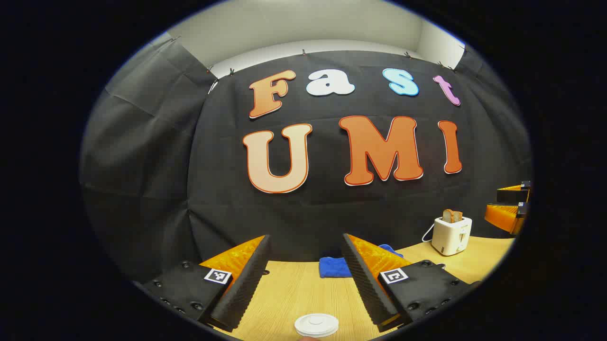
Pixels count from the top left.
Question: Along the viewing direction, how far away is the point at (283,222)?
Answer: 60.4 cm

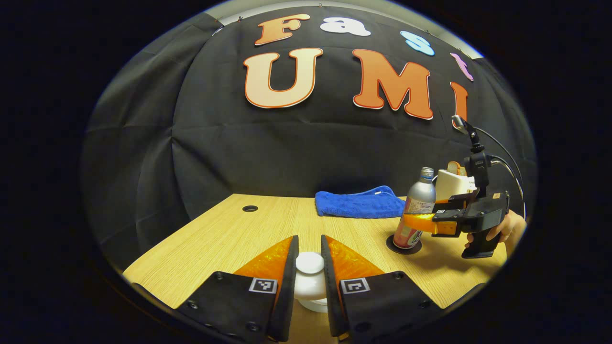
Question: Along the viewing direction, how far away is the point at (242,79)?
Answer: 44.9 cm

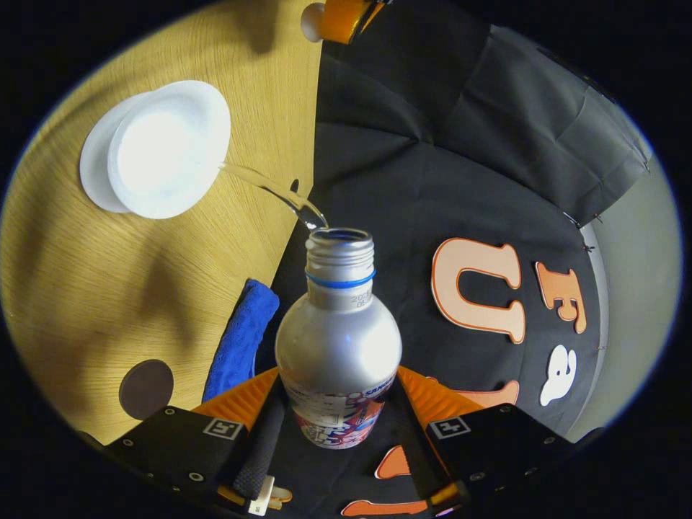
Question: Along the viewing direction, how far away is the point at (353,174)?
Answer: 64.4 cm

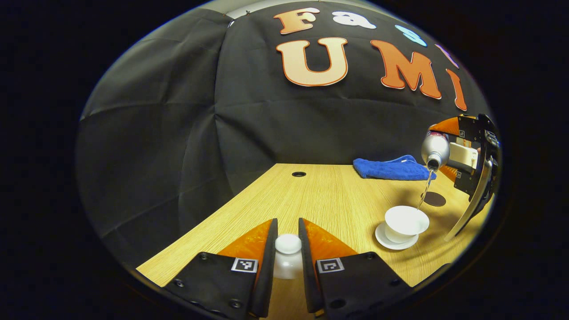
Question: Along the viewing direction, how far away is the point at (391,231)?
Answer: 14.2 cm

